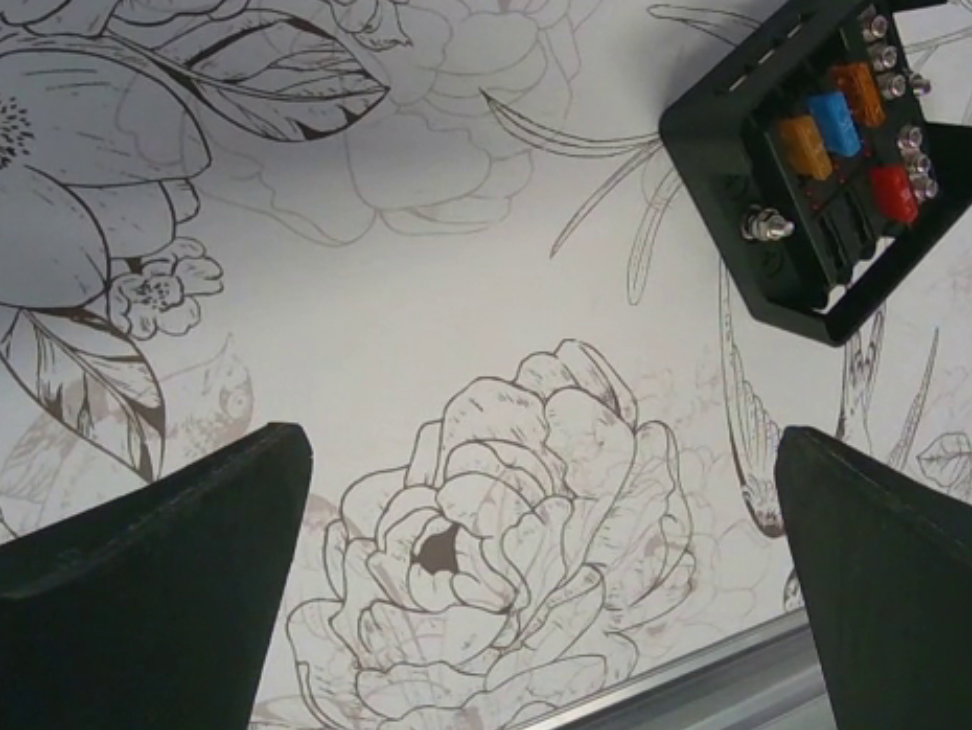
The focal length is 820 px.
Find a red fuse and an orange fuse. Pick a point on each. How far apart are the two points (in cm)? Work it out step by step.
Red fuse: pixel (895, 201), depth ≈ 25.0 cm
Orange fuse: pixel (853, 78), depth ≈ 22.8 cm
Offset across the image ≈ 3.7 cm
Depth offset = 25.0 - 22.8 = 2.2 cm
Distance = √(offset across the image² + depth offset²) = √(3.7² + 2.2²) = 4.3 cm
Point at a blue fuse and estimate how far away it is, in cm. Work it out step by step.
Position in the image: (830, 113)
Edges: (823, 94), (845, 155)
Size in the image = √((845 - 823)² + (155 - 94)²) = 65 px
Physical size ≈ 1.9 cm
Distance from the camera = focal length · physical size / size in the image = 820 · 1.9 / 65 = 24.0 cm
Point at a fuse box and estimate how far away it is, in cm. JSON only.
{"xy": [822, 176], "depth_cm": 22.8}
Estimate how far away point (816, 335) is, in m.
0.25
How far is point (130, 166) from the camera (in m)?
0.17
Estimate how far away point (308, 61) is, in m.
0.18
